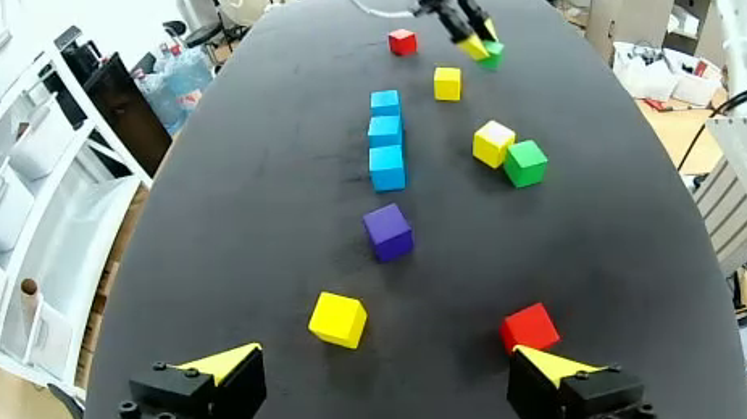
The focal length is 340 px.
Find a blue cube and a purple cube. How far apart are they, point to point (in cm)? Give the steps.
Blue cube: pixel (386, 158), depth ≈ 30.9 cm
Purple cube: pixel (389, 231), depth ≈ 26.5 cm
Offset in the image plane ≈ 6.6 cm
Depth offset = 30.9 − 26.5 = 4.4 cm
Straight-line distance = √(offset in the image plane² + depth offset²) = √(6.6² + 4.4²) = 7.9 cm
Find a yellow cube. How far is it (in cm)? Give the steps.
Pixel: (339, 316)
Edge pixels: (330, 342), (345, 296)
Apparent size = √((345 − 330)² + (342 − 296)²) = 48 px
True size ≈ 3.5 cm
Depth = focal length × true size / apparent size = 340 × 3.5 / 48 = 24.8 cm
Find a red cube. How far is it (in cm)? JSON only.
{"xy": [528, 327], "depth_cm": 20.8}
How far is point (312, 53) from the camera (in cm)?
51.8
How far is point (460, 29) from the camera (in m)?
0.35
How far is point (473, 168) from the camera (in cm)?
32.8
